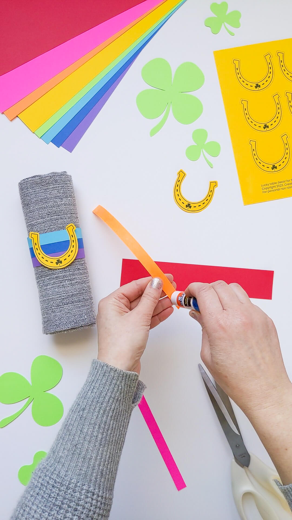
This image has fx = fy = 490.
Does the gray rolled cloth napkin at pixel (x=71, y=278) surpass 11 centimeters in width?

no

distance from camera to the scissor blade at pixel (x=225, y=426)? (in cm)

Roughly 69.1 centimeters from the viewpoint.

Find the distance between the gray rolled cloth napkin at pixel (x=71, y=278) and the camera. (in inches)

It's 26.3 inches away.

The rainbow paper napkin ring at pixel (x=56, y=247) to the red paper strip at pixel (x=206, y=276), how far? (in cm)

Around 22.1 centimeters.

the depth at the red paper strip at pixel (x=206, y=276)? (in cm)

Looks like 72.0 centimeters.

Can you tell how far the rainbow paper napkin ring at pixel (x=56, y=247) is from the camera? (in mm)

It's about 663 millimeters away.

